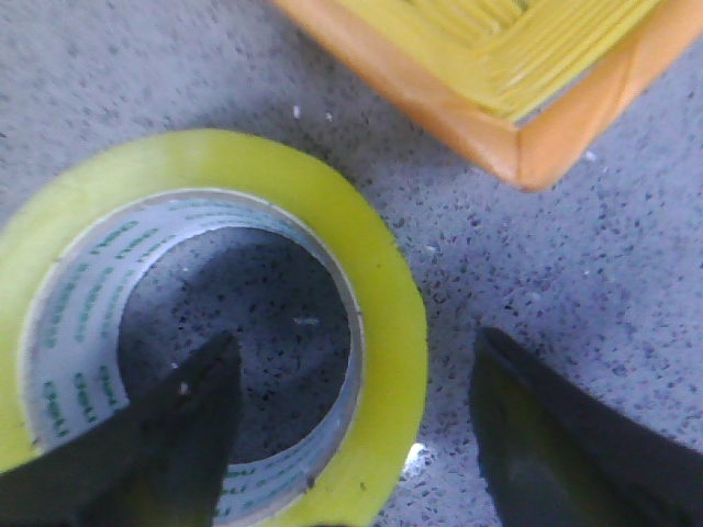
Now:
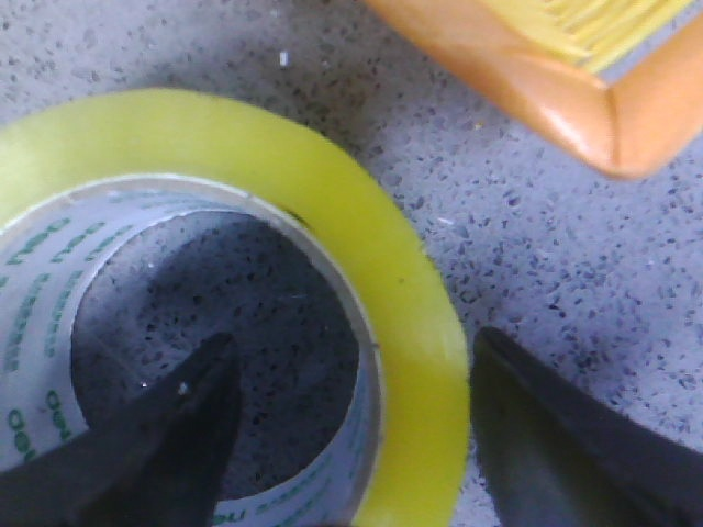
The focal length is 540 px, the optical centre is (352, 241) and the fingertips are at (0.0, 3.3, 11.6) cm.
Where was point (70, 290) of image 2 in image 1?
[123, 286]
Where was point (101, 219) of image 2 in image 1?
[156, 225]
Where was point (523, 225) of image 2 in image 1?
[483, 241]
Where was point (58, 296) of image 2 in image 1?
[115, 289]
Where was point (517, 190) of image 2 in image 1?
[479, 214]
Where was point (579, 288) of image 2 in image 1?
[529, 292]
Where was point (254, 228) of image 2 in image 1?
[268, 241]
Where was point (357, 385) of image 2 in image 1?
[348, 369]
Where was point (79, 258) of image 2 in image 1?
[134, 258]
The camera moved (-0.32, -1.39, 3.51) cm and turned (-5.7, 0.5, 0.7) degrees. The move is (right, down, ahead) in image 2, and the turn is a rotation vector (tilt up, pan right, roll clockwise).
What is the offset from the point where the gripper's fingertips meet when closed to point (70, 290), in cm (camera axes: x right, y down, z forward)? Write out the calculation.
Same point in image 1: (123, 286)
Lens distortion: small
With the camera's turn undone = (123, 286) rotated by (5.7, -0.5, -0.7) degrees = (118, 235)
Parallax in y = 235 - 290 = -55 px
Pixels from centre = 235 - 241 = -6 px
Depth = (focal length * move down - pixels from centre * move ahead) / parallax = (540 * (-1.39) - (-6) * 3.51) / (-55) = (-750.6 - (-21.06)) / (-55) = -729.54 / (-55) = 13.3 cm
Right of the camera = (x - centre x) * depth / focal length = (70 - 352) * 13.3 / 540 = -6.9 cm
Down from the camera = (y - centre y) * depth / focal length = (290 - 241) * 13.3 / 540 = 1.2 cm
From the fingertips = (right, down, depth) - fingertips = (-6.9, 1.2, 13.3) - (0.0, 3.3, 11.6) = (-6.9, -2.1, 1.7) cm
Between the fingers? no
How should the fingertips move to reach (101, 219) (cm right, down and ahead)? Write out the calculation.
Same point in image 1: (156, 225)
Lens distortion: small
With the camera's turn undone = (156, 225) rotated by (5.7, -0.5, -0.7) degrees = (149, 173)
Parallax in x = 149 - 101 = 48 px
Pixels from centre = 149 - 352 = -203 px
Depth = (focal length * move right - pixels from centre * move ahead) / parallax = (540 * (-0.32) - (-203) * 3.51) / 48 = (-172.8 - (-712.53)) / 48 = 539.73 / 48 = 11.2 cm
Right of the camera = (x - centre x) * depth / focal length = (101 - 352) * 11.2 / 540 = -5.2 cm
Down from the camera = (y - centre y) * depth / focal length = (219 - 241) * 11.2 / 540 = -0.5 cm
From the fingertips = (right, down, depth) - fingertips = (-5.2, -0.5, 11.2) - (0.0, 3.3, 11.6) = (-5.2, -3.8, -0.4) cm
Between the fingers? no
